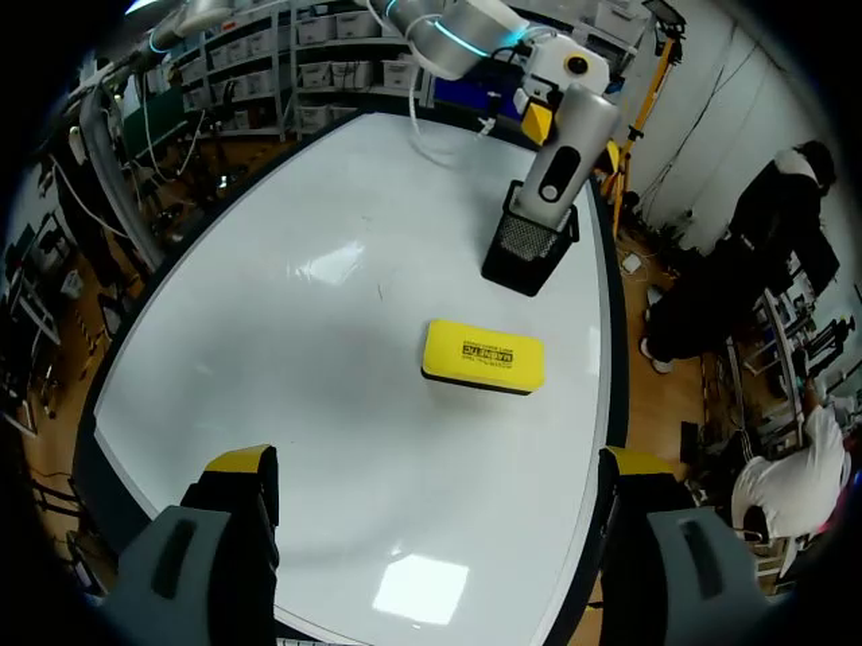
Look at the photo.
Question: How wide must the gripper open to fit around the eraser, in cm? Use a full sentence.
Answer: To fit around the eraser, the fingers should spread 5 cm.

